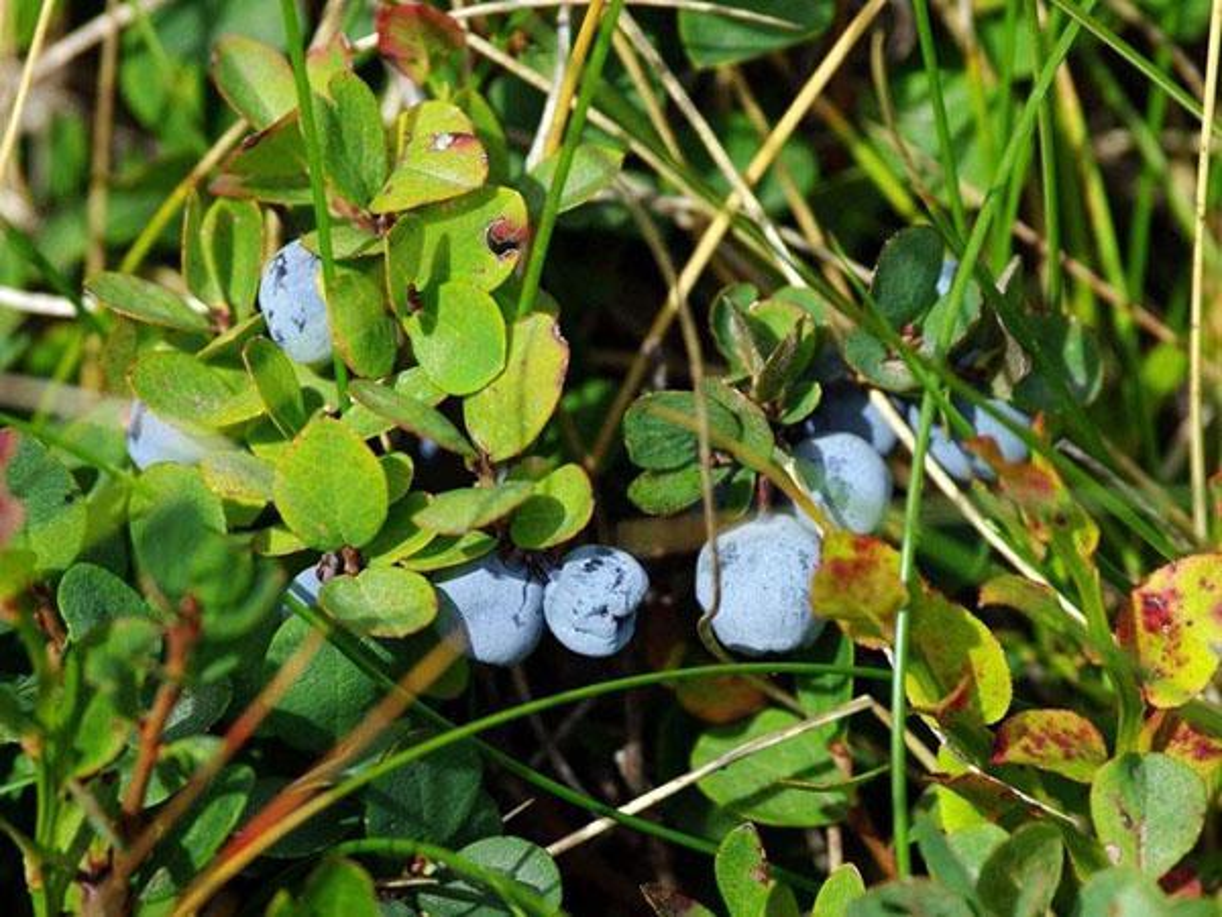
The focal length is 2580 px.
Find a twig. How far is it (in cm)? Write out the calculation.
Pixel: (707, 771)
Edges: (548, 848), (866, 697)
Span in pixels = sqrt((866 - 548)**2 + (848 - 697)**2) = 352 px
Actual span ~ 2.5 cm
Depth = focal length * actual span / span in pixels = 2580 * 2.5 / 352 = 18.3 cm
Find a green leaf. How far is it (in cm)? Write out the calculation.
Pixel: (520, 390)
Edges: (487, 455), (552, 318)
Span in pixels = sqrt((552 - 487)**2 + (455 - 318)**2) = 152 px
Actual span ~ 1.1 cm
Depth = focal length * actual span / span in pixels = 2580 * 1.1 / 152 = 18.7 cm
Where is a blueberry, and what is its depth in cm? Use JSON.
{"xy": [762, 585], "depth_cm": 18.0}
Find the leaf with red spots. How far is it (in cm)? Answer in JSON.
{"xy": [956, 663], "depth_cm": 17.7}
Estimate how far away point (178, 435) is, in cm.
18.6
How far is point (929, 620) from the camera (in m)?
0.176
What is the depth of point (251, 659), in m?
0.177
